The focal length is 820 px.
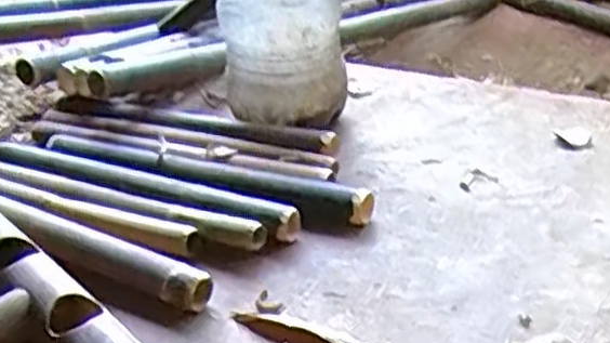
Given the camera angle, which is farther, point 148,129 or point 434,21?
point 434,21

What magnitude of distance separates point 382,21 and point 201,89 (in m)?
0.67

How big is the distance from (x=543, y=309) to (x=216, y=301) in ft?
1.44

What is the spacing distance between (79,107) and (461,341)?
858 millimetres

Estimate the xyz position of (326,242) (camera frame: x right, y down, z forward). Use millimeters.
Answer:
(32, 109, 1254)

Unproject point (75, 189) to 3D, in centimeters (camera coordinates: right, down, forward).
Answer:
(-36.9, 2.9, 132.8)

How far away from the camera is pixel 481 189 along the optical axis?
52.63 inches

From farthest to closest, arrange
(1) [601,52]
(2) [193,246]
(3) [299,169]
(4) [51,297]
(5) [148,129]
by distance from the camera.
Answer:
(1) [601,52]
(5) [148,129]
(3) [299,169]
(2) [193,246]
(4) [51,297]

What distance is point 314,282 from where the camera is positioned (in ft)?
3.82

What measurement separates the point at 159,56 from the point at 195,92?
0.634ft

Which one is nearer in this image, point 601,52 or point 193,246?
point 193,246

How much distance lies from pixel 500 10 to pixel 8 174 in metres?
1.58

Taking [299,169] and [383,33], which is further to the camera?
[383,33]

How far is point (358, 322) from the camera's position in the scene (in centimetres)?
110.4

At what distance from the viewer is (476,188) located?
1.34m

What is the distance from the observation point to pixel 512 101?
1606 mm

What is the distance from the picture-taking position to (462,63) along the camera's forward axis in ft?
7.46

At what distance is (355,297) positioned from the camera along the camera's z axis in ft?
3.76

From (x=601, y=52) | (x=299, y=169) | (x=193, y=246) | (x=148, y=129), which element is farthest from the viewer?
(x=601, y=52)

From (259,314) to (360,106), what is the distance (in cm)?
63.9

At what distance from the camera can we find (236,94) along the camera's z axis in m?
1.50

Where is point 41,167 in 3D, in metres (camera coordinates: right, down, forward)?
(-0.437, -0.007, 1.374)

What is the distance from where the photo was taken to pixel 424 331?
42.22 inches
